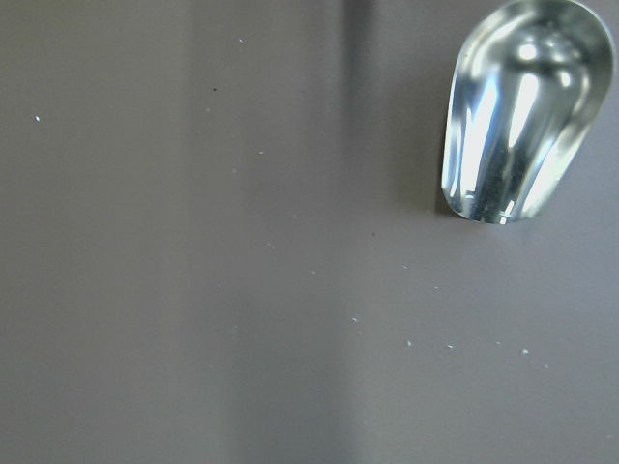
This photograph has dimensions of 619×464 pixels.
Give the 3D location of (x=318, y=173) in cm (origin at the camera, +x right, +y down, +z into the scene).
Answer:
(0.6, -4.3, 33.9)

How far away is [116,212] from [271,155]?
13.2 centimetres

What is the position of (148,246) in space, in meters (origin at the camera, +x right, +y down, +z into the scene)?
(-0.127, 0.013, 0.351)

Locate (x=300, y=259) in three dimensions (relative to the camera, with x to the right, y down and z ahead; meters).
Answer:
(-0.008, 0.022, 0.338)

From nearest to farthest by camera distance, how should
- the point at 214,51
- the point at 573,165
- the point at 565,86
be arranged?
1. the point at 565,86
2. the point at 573,165
3. the point at 214,51

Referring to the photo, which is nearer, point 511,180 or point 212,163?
point 511,180

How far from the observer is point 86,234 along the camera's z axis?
0.357m

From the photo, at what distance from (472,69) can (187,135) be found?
215 millimetres

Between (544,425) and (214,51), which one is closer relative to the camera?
(544,425)

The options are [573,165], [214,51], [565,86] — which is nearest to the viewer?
[565,86]

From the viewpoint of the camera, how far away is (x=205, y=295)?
1.130 ft

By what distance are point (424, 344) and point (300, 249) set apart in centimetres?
11.4

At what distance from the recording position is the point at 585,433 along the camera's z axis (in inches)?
12.24

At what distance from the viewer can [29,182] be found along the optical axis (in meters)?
0.364

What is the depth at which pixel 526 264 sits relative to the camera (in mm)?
320

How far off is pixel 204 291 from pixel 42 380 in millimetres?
152

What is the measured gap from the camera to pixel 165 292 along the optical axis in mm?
348

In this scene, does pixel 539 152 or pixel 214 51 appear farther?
pixel 214 51

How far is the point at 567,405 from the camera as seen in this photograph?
12.32 inches

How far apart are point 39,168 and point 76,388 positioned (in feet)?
0.588

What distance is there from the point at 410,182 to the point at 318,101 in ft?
0.304

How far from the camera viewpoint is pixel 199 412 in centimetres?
34.1

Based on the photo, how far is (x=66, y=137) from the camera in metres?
0.362
